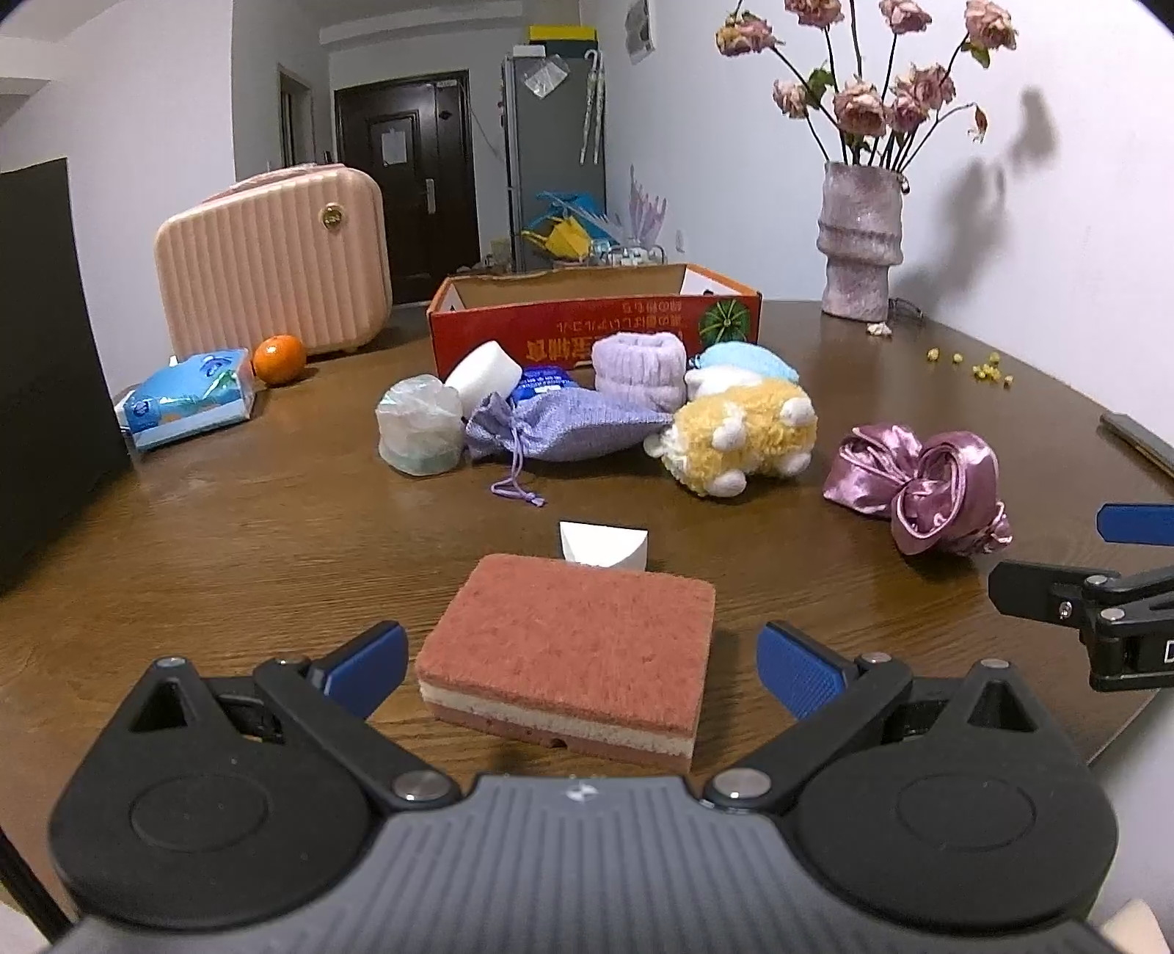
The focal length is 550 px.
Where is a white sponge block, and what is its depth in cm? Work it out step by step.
Position in the image: (617, 548)
Edges: (561, 541), (647, 551)
Span in pixels = sqrt((647 - 561)^2 + (551 - 541)^2) = 87 px
Real span: about 4.0 cm
Depth = focal length * real span / span in pixels = 550 * 4.0 / 87 = 25.3 cm
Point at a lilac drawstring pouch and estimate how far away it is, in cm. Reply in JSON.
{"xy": [564, 425], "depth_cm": 32.8}
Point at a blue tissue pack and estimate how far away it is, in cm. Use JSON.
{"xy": [205, 392], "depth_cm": 42.9}
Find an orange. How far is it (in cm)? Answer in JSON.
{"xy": [279, 359], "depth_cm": 53.5}
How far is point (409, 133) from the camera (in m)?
3.785
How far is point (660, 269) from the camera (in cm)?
69.5
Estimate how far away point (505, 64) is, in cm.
237.5
